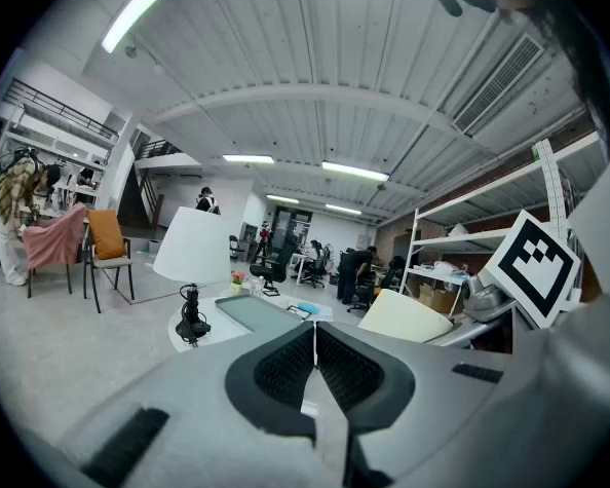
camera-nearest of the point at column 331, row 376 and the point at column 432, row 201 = The point at column 331, row 376
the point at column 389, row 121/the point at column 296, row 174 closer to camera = The point at column 389, row 121
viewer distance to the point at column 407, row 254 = 2.80 metres
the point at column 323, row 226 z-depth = 5.22 metres
